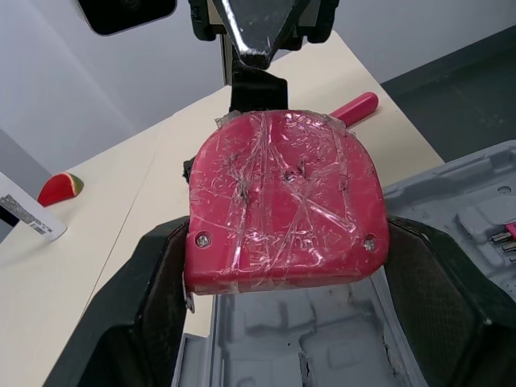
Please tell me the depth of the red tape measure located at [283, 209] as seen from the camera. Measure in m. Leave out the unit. 0.088
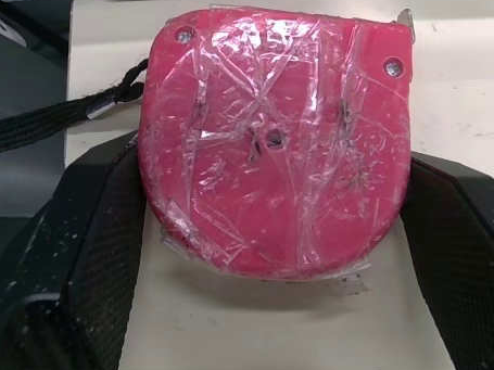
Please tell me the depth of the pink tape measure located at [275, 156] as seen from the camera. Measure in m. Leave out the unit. 0.083
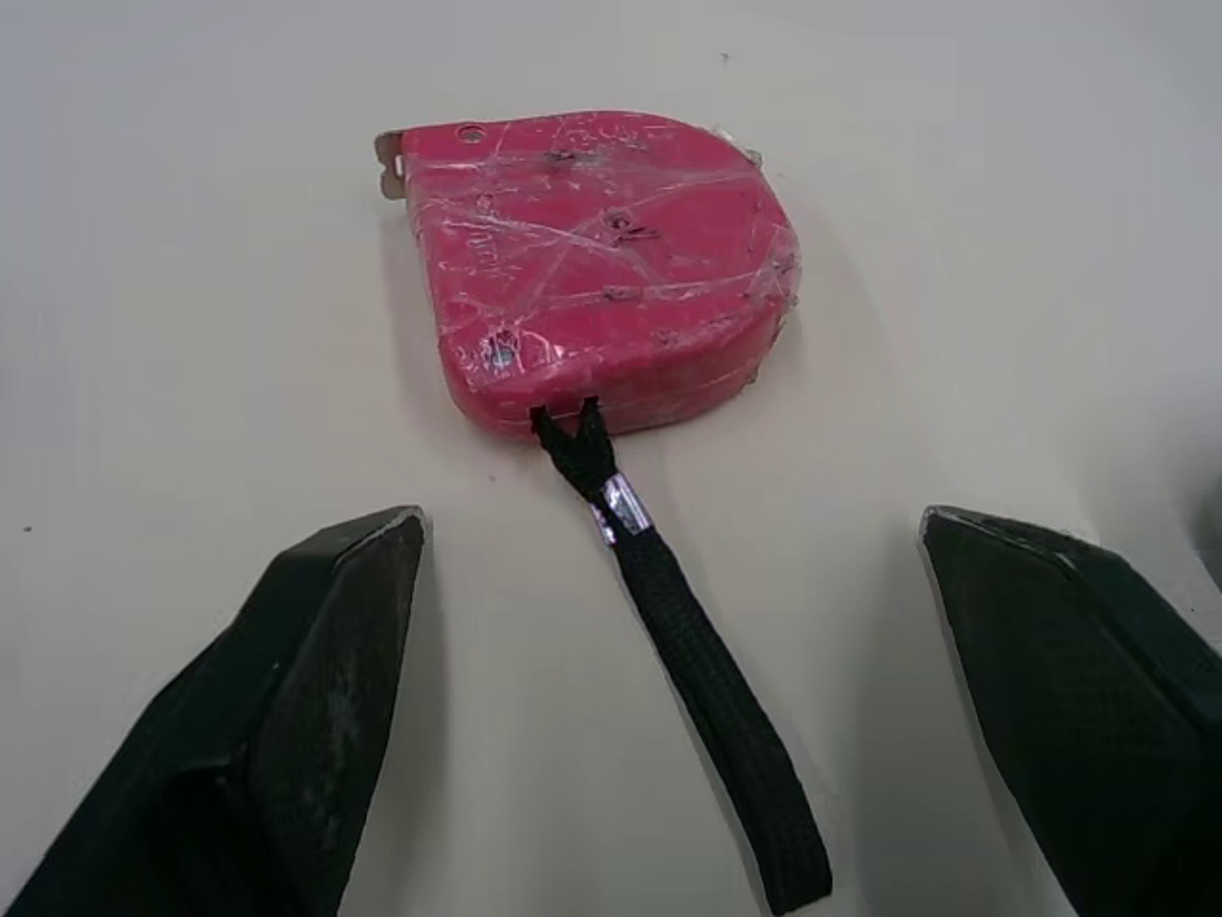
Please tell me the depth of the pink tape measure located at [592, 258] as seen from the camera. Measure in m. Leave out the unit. 0.105
